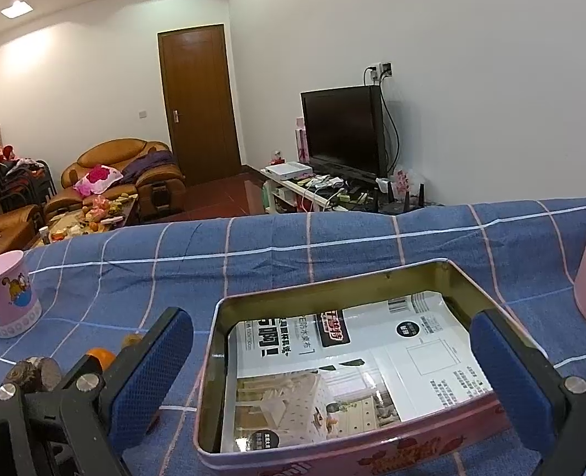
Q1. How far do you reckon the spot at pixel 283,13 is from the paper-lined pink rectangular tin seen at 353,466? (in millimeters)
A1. approximately 2930 millimeters

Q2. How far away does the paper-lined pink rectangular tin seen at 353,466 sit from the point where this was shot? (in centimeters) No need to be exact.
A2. approximately 14 centimeters

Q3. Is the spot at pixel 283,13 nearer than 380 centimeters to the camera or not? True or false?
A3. true

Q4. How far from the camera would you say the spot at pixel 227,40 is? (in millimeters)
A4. approximately 3851 millimeters

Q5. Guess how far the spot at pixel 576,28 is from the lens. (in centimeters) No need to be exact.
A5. approximately 57 centimeters

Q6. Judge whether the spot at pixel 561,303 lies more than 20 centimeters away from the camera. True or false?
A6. true

